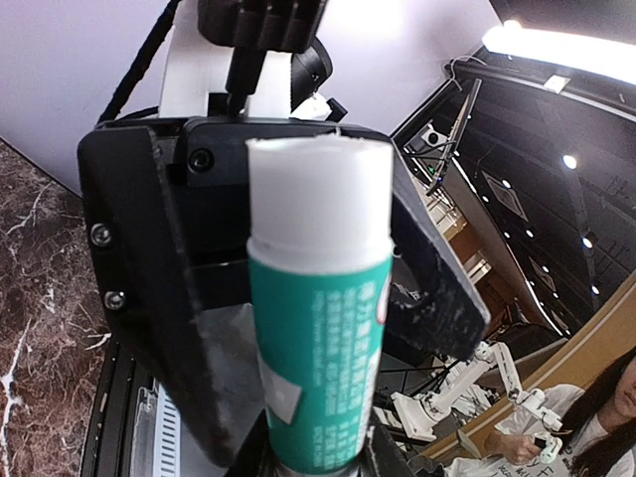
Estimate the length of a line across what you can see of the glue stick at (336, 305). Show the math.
Actual size ≈ 2.0 cm
Endpoints: (254, 306), (385, 305)
Size in pixels = sqrt((385 - 254)^2 + (306 - 305)^2) = 131 px
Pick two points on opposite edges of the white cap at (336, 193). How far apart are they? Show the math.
Actual size ≈ 2.0 cm
Endpoints: (250, 198), (390, 190)
Size in pixels = sqrt((390 - 250)^2 + (198 - 190)^2) = 140 px
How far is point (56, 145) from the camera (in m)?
0.571
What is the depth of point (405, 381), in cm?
323.2
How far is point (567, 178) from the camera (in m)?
3.007
